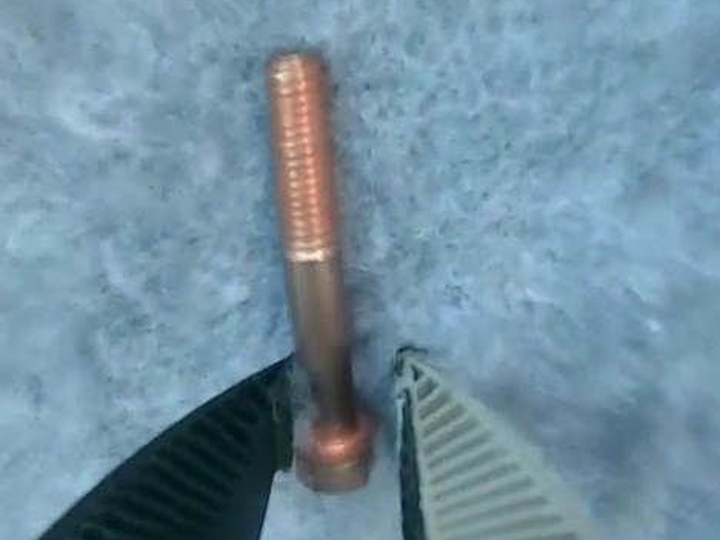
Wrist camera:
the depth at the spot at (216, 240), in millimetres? About 115 mm
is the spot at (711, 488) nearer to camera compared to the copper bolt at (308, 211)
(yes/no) No
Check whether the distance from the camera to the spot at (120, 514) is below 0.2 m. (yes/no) Yes
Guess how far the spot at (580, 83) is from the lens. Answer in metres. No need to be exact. About 0.10 m
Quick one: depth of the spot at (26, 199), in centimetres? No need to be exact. About 11 cm
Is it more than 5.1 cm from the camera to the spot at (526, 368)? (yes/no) Yes
